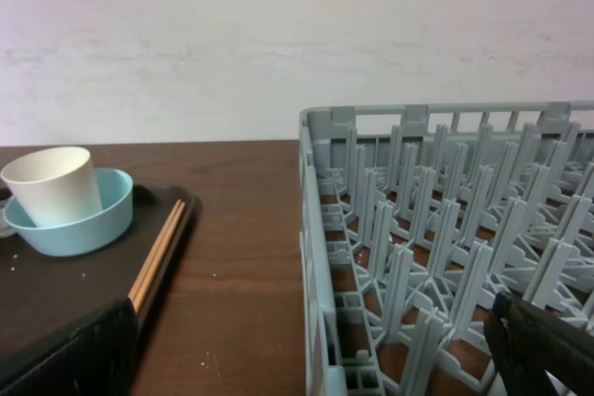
Q1. Which side of the image is free of the bowl at <73, 238>, left or right?
A1. right

Q2. Which side of centre, right or left, is the only one the white cup is present in?
A2. left

